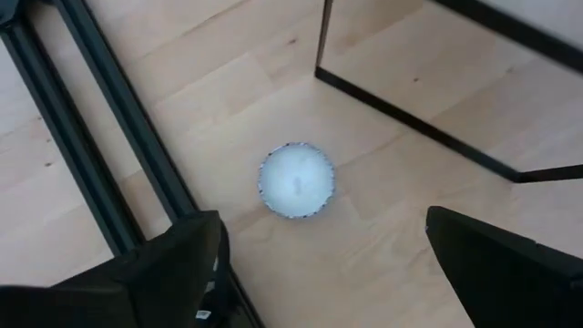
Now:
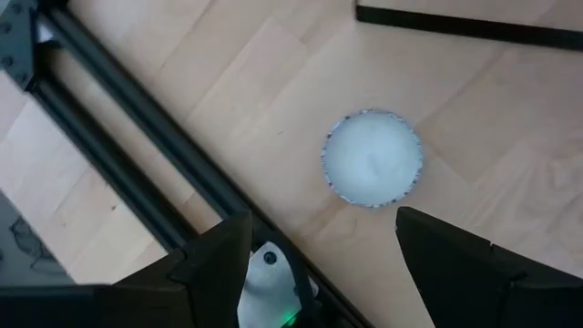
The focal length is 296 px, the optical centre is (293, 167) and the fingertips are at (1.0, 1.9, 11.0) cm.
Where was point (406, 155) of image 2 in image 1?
[322, 184]
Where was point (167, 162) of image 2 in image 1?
[121, 136]
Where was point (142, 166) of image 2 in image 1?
[93, 133]
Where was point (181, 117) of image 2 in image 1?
[149, 101]
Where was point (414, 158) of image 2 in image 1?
[327, 188]
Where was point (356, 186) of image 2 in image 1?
[279, 198]
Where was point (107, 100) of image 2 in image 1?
[79, 64]
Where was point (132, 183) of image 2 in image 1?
[81, 145]
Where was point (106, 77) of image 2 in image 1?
[88, 44]
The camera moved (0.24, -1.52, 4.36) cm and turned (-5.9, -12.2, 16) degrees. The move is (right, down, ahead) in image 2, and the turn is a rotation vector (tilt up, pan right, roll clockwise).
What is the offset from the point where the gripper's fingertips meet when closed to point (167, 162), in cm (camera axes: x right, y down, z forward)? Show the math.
Same point in image 1: (121, 136)
Lens distortion: small
Without the rotation = (121, 136) rotated by (5.9, 12.2, -16) degrees = (190, 146)
Parallax in x = 190 - 167 = 23 px
Pixels from centre = 190 - 293 = -103 px
Depth = (focal length * move right - pixels from centre * move ahead) / parallax = (296 * 0.24 - (-103) * 4.36) / 23 = (71.04 - (-449.08)) / 23 = 520.12 / 23 = 22.6 cm
Right of the camera = (x - centre x) * depth / focal length = (167 - 293) * 22.6 / 296 = -9.6 cm
Down from the camera = (y - centre y) * depth / focal length = (162 - 167) * 22.6 / 296 = -0.4 cm
From the fingertips = (right, down, depth) - fingertips = (-9.6, -0.4, 22.6) - (1.0, 1.9, 11.0) = (-10.6, -2.3, 11.6) cm
Between the fingers? no
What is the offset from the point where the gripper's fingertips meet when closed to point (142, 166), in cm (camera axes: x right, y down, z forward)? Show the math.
Same point in image 1: (93, 133)
Lens distortion: small
Without the rotation = (93, 133) rotated by (5.9, 12.2, -16) degrees = (167, 150)
Parallax in x = 167 - 142 = 25 px
Pixels from centre = 167 - 293 = -126 px
Depth = (focal length * move right - pixels from centre * move ahead) / parallax = (296 * 0.24 - (-126) * 4.36) / 25 = (71.04 - (-549.36)) / 25 = 620.4 / 25 = 24.8 cm
Right of the camera = (x - centre x) * depth / focal length = (142 - 293) * 24.8 / 296 = -12.7 cm
Down from the camera = (y - centre y) * depth / focal length = (166 - 167) * 24.8 / 296 = -0.1 cm
From the fingertips = (right, down, depth) - fingertips = (-12.7, -0.1, 24.8) - (1.0, 1.9, 11.0) = (-13.7, -2.0, 13.8) cm
Between the fingers? no
